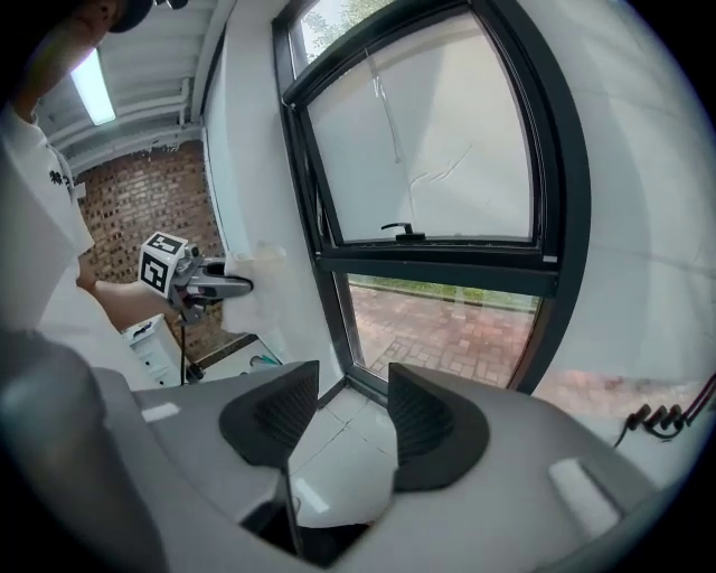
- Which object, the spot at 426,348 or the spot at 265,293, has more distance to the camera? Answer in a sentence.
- That would be the spot at 426,348.
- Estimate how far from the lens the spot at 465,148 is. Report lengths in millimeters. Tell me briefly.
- Approximately 338 millimetres.
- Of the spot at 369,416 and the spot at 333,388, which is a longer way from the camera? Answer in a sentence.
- The farther one is the spot at 333,388.
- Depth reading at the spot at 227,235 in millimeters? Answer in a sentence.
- The depth is 994 millimetres.
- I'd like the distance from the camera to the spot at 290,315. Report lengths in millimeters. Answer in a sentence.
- I'd estimate 741 millimetres.
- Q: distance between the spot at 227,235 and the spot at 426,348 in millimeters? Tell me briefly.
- 1758 millimetres
